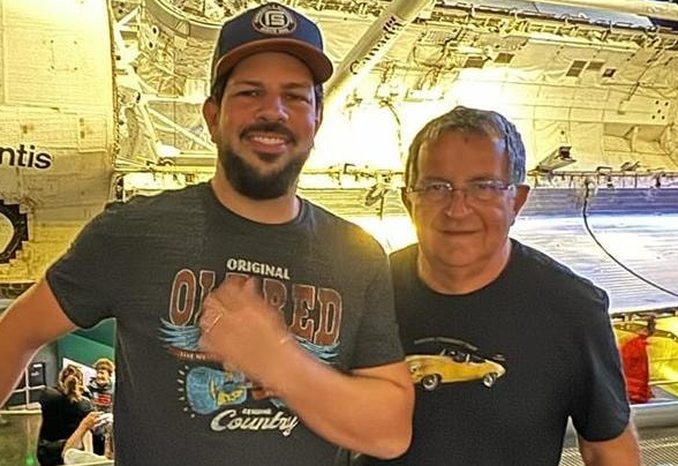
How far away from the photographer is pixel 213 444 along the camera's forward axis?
1032 mm

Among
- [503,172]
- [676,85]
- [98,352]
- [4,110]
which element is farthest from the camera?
[676,85]

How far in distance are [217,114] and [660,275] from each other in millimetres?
5630

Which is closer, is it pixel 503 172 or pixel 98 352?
pixel 503 172

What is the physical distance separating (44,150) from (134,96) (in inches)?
39.6

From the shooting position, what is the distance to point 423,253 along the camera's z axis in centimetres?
131

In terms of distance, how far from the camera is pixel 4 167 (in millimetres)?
3056

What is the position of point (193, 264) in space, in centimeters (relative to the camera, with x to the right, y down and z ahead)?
(-18, 4, 107)

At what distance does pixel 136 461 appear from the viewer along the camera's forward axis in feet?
3.44

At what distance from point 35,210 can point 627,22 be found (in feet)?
16.5

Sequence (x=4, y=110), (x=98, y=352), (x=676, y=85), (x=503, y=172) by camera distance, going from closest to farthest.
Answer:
(x=503, y=172) → (x=4, y=110) → (x=98, y=352) → (x=676, y=85)

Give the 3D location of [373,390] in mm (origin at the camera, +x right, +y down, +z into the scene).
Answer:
(40, 187, 1057)

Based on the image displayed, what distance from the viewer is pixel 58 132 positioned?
122 inches

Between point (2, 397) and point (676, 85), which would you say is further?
point (676, 85)

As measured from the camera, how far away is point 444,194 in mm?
1271

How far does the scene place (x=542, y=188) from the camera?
610 centimetres

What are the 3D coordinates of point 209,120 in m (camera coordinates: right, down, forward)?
(-0.17, -0.15, 1.15)

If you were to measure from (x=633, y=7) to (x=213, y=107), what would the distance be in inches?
205

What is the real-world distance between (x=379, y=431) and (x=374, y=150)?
5190 millimetres

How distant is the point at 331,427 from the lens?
102 cm

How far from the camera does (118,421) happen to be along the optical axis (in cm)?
107

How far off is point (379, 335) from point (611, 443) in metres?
0.44

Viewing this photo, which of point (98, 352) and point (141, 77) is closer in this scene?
point (141, 77)
